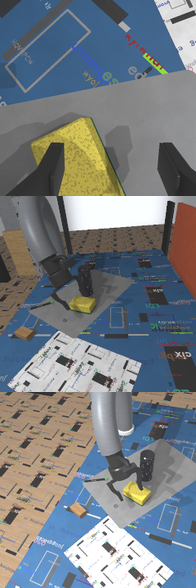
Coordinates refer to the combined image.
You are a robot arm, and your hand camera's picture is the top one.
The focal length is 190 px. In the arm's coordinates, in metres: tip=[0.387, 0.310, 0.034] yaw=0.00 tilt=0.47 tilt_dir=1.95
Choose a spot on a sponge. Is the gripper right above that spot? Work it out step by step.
Sponge: pixel (82, 161)
Where the gripper would land: (118, 144)
Offset right in the picture ≈ -0.029 m
Offset up in the picture ≈ -0.011 m
Picture right, in the arm's axes = (cos(yaw), sin(yaw)) = (cos(0.00), sin(0.00)) = (1.000, 0.000)
Picture up, in the arm's axes = (-sin(yaw), cos(yaw)) = (0.000, 1.000)
Move = offset right × picture right + offset up × picture up = -0.029 × (1.000, 0.000) + (-0.011) × (0.000, 1.000) = (-0.029, -0.011) m
Goal = tip + move = (0.387, 0.310) + (-0.029, -0.011) = (0.358, 0.299) m
Distance to move = √((-0.029)² + (-0.011)²) = 0.031 m
Lined up (within 0.02 m)? 0.031 ≥ 0.02, so no
